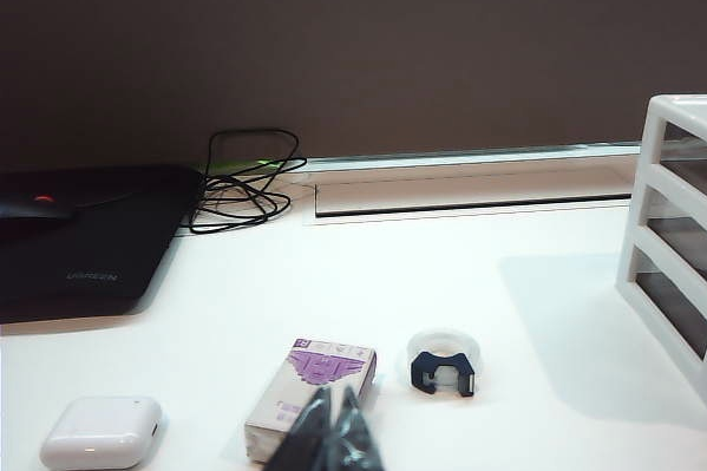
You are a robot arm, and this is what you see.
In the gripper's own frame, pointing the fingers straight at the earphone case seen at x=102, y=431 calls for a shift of 5.5 inches to the left and 6.5 inches down.
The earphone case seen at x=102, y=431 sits 9.8 inches from the gripper's fingertips.
